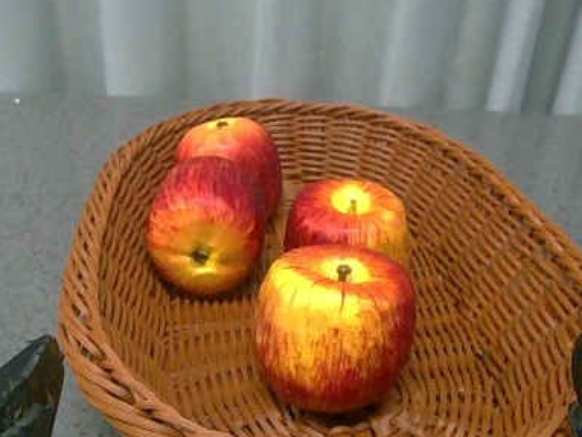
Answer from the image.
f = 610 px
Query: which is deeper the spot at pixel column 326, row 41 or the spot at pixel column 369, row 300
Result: The spot at pixel column 326, row 41.
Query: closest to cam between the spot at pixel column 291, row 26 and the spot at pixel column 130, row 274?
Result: The spot at pixel column 130, row 274.
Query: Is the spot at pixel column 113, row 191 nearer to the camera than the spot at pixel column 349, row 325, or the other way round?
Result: The spot at pixel column 349, row 325.
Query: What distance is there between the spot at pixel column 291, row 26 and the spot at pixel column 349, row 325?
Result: 18.7 in.
